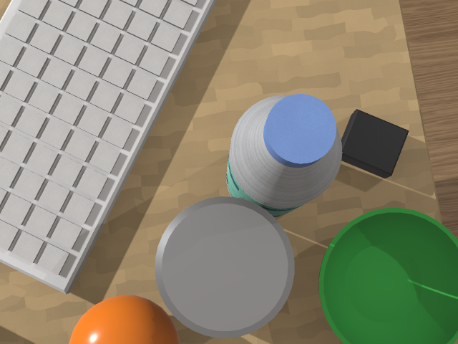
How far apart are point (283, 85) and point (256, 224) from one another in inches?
6.10

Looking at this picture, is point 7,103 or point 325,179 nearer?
point 325,179

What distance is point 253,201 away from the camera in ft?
1.091

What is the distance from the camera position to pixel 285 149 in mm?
257

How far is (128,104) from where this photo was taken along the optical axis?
1.389 feet

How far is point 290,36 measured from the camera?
45.0 centimetres

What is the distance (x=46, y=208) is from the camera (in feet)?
1.365

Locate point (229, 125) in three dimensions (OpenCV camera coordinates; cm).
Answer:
(0.0, -3.4, 44.0)

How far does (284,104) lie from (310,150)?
2.2cm

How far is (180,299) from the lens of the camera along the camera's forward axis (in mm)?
316

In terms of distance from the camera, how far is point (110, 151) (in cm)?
41.9

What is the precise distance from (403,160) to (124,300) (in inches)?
8.61

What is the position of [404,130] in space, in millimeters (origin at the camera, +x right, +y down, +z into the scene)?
(122, -28, 422)

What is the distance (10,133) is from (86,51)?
0.077 metres

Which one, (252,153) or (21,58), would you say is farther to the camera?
(21,58)

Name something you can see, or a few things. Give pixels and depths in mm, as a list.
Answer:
- block [372, 143]: 421 mm
- bottle [284, 153]: 256 mm

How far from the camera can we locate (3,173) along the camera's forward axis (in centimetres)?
41.5

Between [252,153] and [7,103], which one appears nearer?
[252,153]
